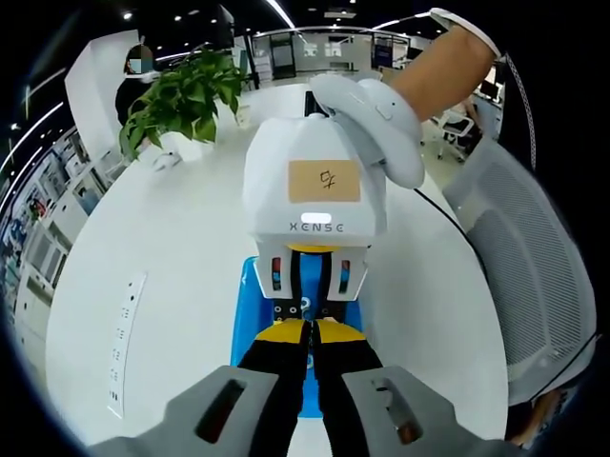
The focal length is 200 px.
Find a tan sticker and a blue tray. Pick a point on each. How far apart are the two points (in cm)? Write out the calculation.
Tan sticker: pixel (315, 180), depth ≈ 6.9 cm
Blue tray: pixel (254, 309), depth ≈ 21.2 cm
Offset across the image ≈ 12.7 cm
Depth offset = 21.2 - 6.9 = 14.3 cm
Distance = √(offset across the image² + depth offset²) = √(12.7² + 14.3²) = 19.1 cm
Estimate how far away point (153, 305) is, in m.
0.232
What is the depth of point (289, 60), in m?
4.515
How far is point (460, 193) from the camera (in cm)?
31.9
